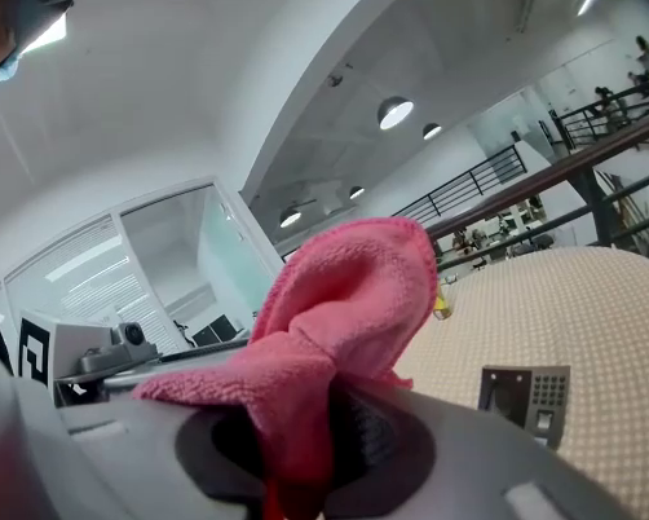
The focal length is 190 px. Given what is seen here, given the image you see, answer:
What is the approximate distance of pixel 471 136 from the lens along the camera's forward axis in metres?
4.868

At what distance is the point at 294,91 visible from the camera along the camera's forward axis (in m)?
1.128

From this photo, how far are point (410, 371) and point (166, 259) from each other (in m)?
1.862

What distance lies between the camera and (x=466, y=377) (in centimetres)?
41.2

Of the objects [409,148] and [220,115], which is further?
[409,148]

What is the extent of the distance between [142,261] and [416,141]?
726.8 centimetres

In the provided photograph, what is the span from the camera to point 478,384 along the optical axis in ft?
1.192

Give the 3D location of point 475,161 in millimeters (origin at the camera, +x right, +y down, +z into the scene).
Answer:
(4801, -3182, 5098)

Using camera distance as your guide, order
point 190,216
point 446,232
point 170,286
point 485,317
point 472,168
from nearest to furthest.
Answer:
point 485,317 < point 446,232 < point 170,286 < point 190,216 < point 472,168

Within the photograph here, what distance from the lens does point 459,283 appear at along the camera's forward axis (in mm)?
829

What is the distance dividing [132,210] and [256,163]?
1.218m

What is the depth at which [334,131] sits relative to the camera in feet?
14.665

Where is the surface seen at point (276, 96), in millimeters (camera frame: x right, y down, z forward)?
(-342, -1245, 1219)

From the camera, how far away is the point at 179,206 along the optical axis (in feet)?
5.112

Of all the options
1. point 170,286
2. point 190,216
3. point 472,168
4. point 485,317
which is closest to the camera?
point 485,317

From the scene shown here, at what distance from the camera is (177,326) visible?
4.055 feet

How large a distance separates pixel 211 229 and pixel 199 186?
0.475m

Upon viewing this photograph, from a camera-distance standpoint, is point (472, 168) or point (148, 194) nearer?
point (148, 194)

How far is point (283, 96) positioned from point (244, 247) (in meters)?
1.376

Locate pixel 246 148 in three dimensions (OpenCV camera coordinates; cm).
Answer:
(-72.7, -108.0, 165.0)

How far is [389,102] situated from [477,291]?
261.6cm

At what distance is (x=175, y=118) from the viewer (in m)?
1.691

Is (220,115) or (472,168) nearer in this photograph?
(220,115)
